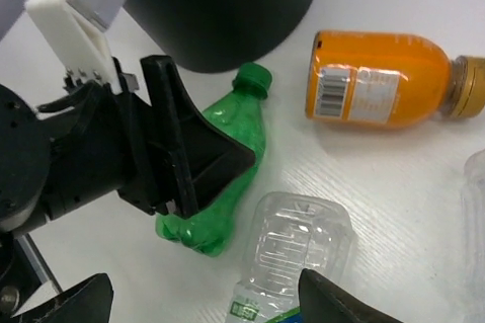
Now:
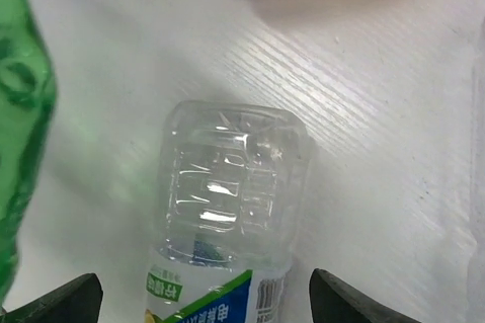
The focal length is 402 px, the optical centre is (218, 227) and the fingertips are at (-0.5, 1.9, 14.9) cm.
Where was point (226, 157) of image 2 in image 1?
[297, 228]
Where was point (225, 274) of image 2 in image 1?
[289, 304]
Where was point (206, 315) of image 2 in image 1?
out of view
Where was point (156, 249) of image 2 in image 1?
[241, 284]
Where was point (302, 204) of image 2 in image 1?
[345, 270]
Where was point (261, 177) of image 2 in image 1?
[320, 242]
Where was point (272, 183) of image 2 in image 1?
[327, 247]
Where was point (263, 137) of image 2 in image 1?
[323, 217]
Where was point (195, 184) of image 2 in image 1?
[275, 243]
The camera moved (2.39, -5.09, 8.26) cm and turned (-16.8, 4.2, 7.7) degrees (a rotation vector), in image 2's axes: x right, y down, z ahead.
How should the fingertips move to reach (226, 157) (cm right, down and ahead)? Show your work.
Same point in image 1: (297, 228)
Lens distortion: small
Without the rotation = (297, 228) rotated by (16.8, -4.2, -7.7) degrees = (261, 99)
Shift in y = 99 − 157 = -58 px
Pixels from centre = 99 − 227 = -128 px
Depth = (focal length × move down − pixels from centre × move ahead) / shift = (402 × (-5.09) − (-128) × 8.26) / (-58) = (-2046.18 − (-1057.28)) / (-58) = -988.9 / (-58) = 17.1 cm
Right of the camera = (x − centre x) × depth / focal length = (226 − 218) × 17.1 / 402 = 0.3 cm
Down from the camera = (y − centre y) × depth / focal length = (157 − 227) × 17.1 / 402 = -3.0 cm
Offset = (right, down, depth) − fingertips = (0.3, -3.0, 17.1) − (-0.5, 1.9, 14.9) = (0.8, -4.9, 2.2) cm
Between the fingers? no
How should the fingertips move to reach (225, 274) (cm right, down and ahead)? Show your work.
Same point in image 1: (289, 304)
Lens distortion: small
Without the rotation = (289, 304) rotated by (16.8, -4.2, -7.7) degrees = (260, 177)
Shift in y = 177 − 274 = -97 px
Pixels from centre = 177 − 227 = -50 px
Depth = (focal length × move down − pixels from centre × move ahead) / shift = (402 × (-5.09) − (-50) × 8.26) / (-97) = (-2046.18 − (-413)) / (-97) = -1633.18 / (-97) = 16.8 cm
Right of the camera = (x − centre x) × depth / focal length = (225 − 218) × 16.8 / 402 = 0.3 cm
Down from the camera = (y − centre y) × depth / focal length = (274 − 227) × 16.8 / 402 = 2.0 cm
Offset = (right, down, depth) − fingertips = (0.3, 2.0, 16.8) − (-0.5, 1.9, 14.9) = (0.8, 0.1, 1.9) cm
Between the fingers? maybe
